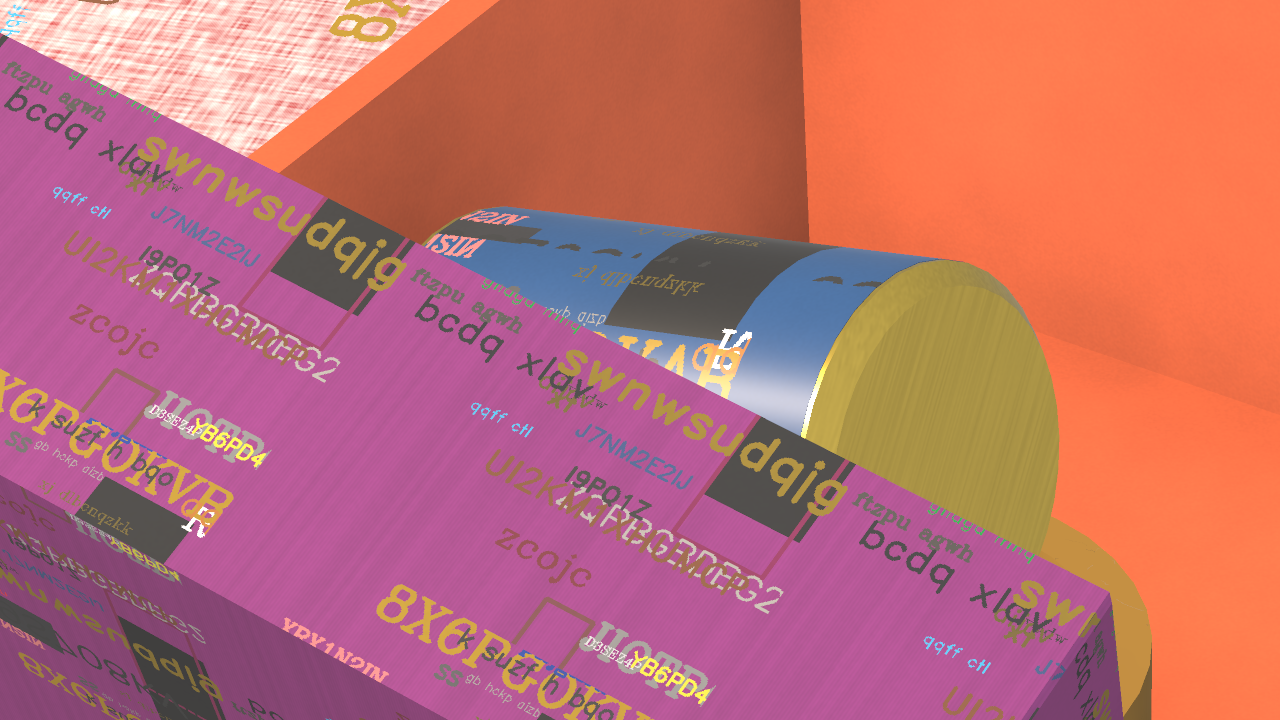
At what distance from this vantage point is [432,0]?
1.201 m

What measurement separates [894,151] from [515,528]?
439mm

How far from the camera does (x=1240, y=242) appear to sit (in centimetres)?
103.1

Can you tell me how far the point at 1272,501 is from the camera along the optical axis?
3.365 ft

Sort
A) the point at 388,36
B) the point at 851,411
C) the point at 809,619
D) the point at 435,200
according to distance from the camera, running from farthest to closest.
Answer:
the point at 388,36, the point at 435,200, the point at 851,411, the point at 809,619

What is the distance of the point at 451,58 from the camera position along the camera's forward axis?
0.963 m

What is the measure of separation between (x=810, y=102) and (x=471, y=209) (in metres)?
0.120

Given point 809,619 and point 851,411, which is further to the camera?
point 851,411

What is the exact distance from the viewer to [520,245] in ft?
3.054

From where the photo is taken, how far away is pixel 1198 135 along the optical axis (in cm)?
102.3

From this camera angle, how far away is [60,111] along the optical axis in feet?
2.258

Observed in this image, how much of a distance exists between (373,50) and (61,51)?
0.237 ft

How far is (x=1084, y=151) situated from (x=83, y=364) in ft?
1.351

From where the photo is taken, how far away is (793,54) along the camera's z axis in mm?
1072

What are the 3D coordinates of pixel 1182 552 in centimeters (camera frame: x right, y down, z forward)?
(10.6, 3.8, 101.4)

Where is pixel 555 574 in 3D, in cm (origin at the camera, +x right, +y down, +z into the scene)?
(-1.0, 2.6, 64.0)

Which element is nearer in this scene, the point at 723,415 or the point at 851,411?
the point at 723,415

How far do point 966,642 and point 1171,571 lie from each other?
0.387 meters

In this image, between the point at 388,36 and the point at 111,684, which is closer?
the point at 111,684

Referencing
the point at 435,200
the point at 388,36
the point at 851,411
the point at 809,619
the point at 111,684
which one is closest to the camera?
the point at 809,619

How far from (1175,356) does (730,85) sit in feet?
0.348

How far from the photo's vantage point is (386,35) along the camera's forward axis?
3.903 ft

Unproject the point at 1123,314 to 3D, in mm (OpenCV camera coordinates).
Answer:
(99, -9, 1060)
